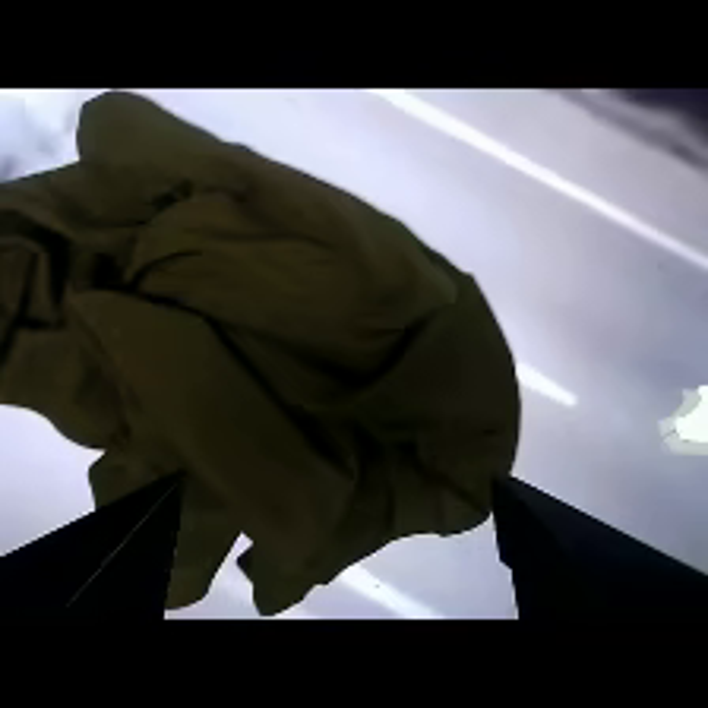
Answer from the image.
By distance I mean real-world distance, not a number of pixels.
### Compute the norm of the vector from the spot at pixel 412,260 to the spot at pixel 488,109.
9.6 centimetres

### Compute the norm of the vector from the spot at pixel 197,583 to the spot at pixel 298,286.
16.9 centimetres

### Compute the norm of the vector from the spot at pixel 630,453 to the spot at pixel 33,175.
35.5 centimetres

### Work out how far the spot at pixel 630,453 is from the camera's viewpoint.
43.9 centimetres

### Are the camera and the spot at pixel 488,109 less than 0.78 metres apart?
yes

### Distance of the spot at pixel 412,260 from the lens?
37.9 centimetres

